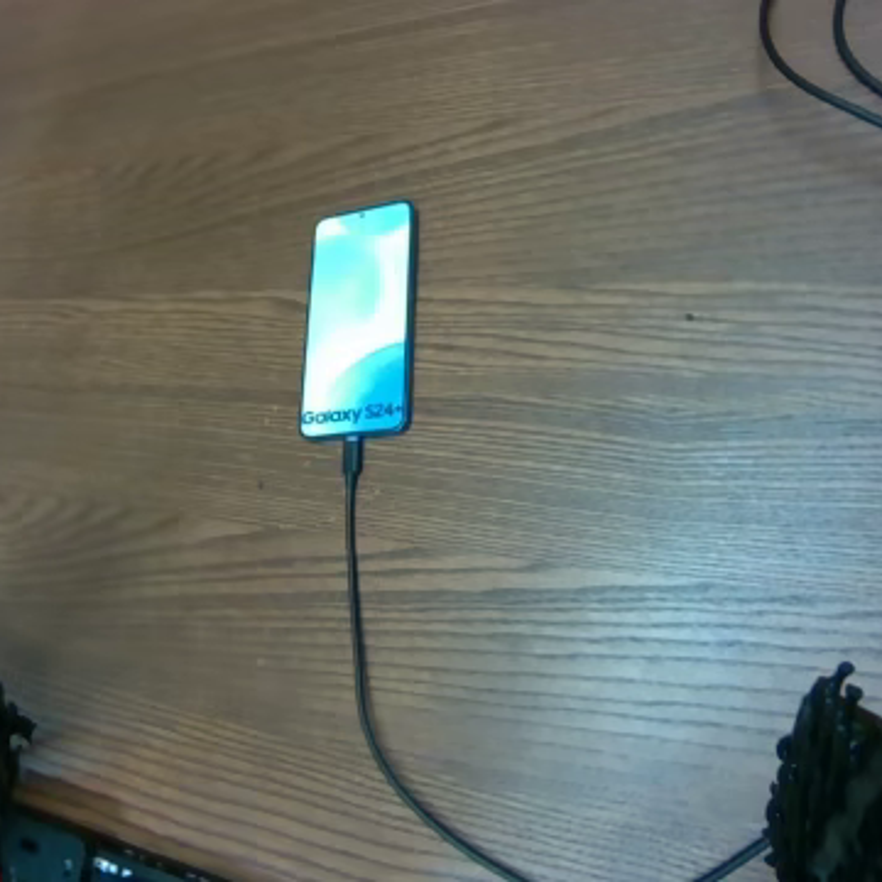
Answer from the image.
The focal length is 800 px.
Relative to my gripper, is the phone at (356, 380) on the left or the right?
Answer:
I'd say left.
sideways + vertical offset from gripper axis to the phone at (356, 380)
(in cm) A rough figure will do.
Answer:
Move 3 centimeters to the left and 11 centimeters down.
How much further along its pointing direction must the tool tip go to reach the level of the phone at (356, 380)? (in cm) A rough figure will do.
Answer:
Looks like 40 centimeters.
